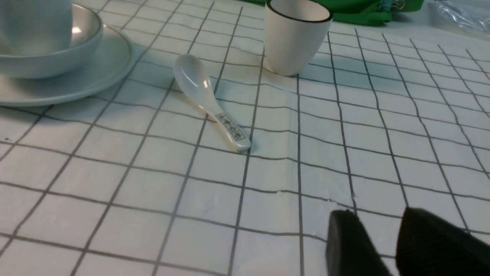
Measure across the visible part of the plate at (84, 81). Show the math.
Actual size ≈ 14.7 cm
Opposite edges: (5, 105), (131, 44)
Apparent size = √((131 - 5)² + (105 - 44)²) = 140 px
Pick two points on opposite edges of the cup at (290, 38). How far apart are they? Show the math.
Actual size ≈ 6.8 cm
Opposite edges: (265, 38), (324, 38)
Apparent size = 324 - 265 = 59 px
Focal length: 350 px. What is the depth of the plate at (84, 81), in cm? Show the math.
Depth = focal length × actual size / apparent size = 350 × 14.7 / 140 = 36.8 cm
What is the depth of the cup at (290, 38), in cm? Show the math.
Depth = focal length × actual size / apparent size = 350 × 6.8 / 59 = 40.3 cm
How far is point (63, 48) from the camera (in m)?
0.339
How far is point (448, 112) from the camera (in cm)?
43.0
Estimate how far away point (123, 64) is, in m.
0.369
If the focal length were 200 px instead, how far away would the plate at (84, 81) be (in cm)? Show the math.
Depth = focal length × actual size / apparent size = 200 × 14.7 / 140 = 21.0 cm
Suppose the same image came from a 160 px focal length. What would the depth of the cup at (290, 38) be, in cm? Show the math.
Depth = focal length × actual size / apparent size = 160 × 6.8 / 59 = 18.4 cm
